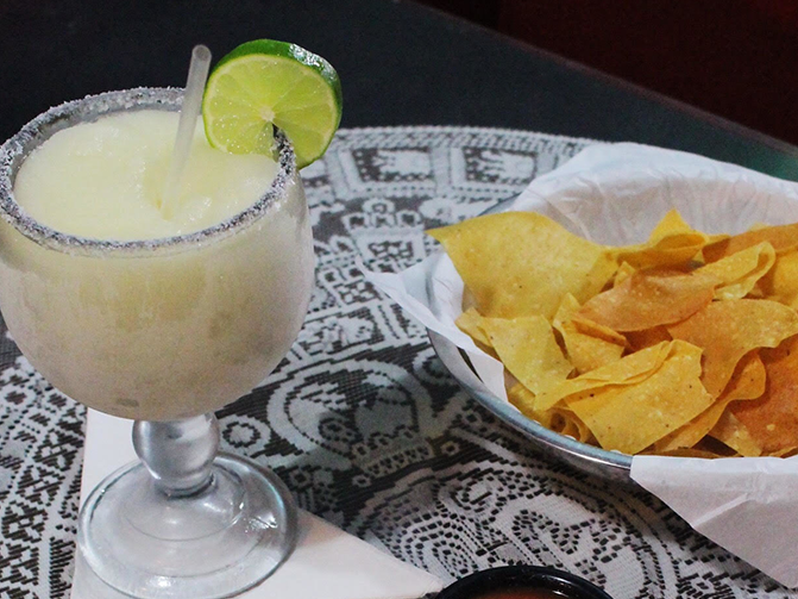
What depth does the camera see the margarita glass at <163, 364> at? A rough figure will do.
58 cm.
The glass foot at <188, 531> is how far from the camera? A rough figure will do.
65 cm.
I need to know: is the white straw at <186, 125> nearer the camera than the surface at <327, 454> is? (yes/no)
Yes.
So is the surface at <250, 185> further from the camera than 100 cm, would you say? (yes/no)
No.
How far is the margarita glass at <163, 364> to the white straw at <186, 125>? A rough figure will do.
8 cm.
